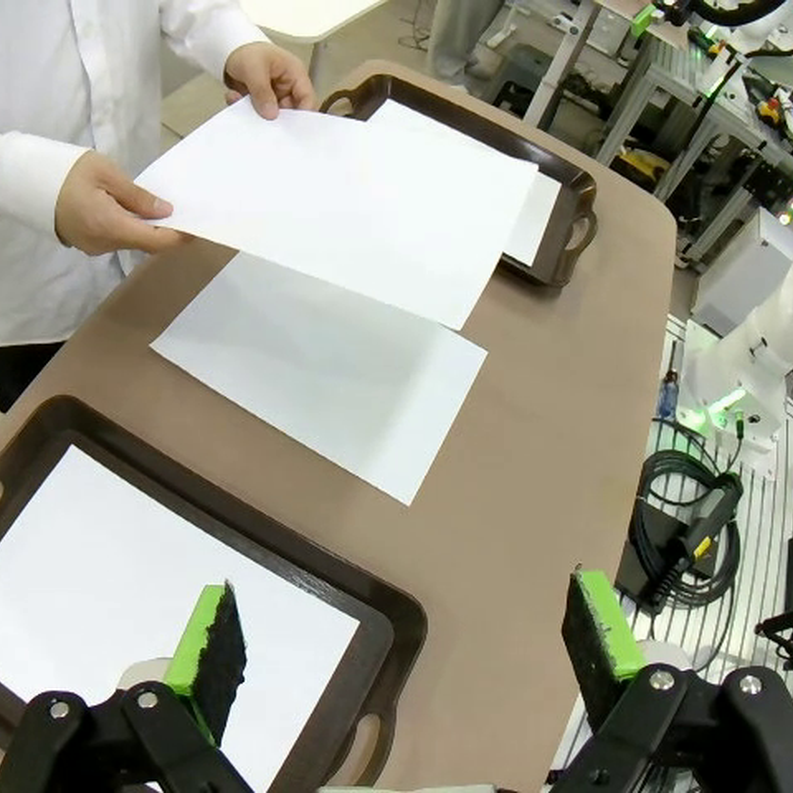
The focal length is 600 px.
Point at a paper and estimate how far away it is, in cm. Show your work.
Location: (365, 380)
Endpoints: (206, 288), (449, 429)
Size in pixels = sqrt((449 - 206)^2 + (429 - 288)^2) = 281 px
Actual size: about 29.3 cm
Distance from the camera = focal length * actual size / size in pixels = 600 * 29.3 / 281 = 62.6 cm
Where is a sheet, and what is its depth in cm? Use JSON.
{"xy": [398, 215], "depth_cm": 44.5}
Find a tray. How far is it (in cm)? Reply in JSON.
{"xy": [374, 669], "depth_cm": 46.6}
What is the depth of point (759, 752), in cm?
6.9
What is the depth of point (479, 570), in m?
0.535
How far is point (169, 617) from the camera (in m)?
0.446
